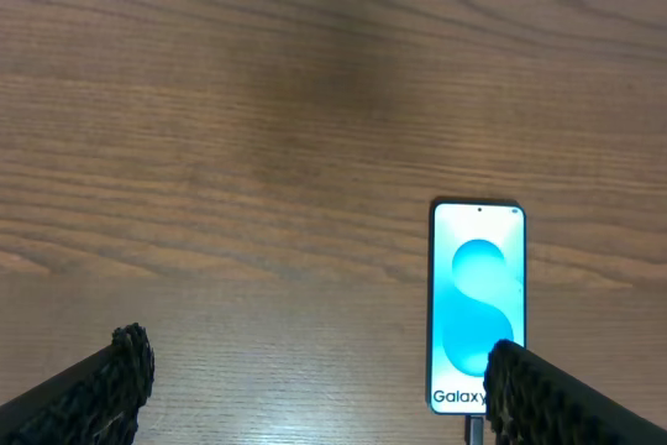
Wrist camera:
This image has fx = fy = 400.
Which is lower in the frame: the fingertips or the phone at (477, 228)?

the fingertips

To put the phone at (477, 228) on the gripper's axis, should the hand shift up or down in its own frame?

down

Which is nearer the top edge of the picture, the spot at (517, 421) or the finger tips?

the finger tips

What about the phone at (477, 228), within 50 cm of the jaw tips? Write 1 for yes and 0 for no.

1

